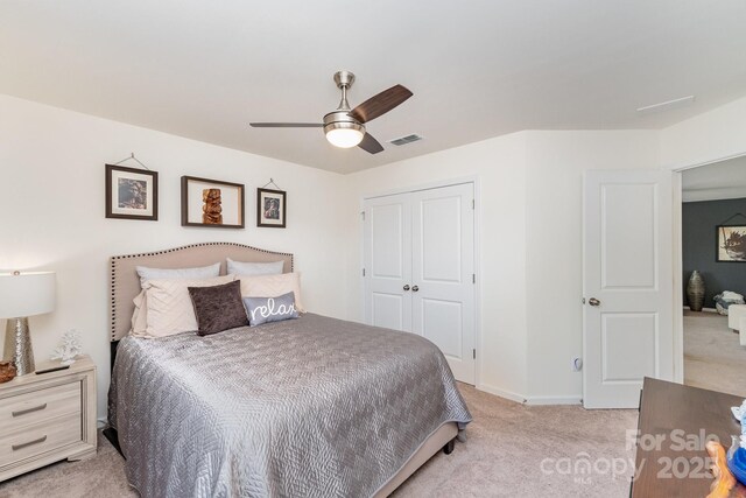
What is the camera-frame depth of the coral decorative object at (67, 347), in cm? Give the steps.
Edge pixels: (68, 330), (68, 365)
True size parallel to the image plane: about 24.0 cm
Apparent size = 365 - 330 = 35 px
Focal length: about 340 px
Distance from the camera = focal length * true size / apparent size = 340 * 24.0 / 35 = 233.1 cm
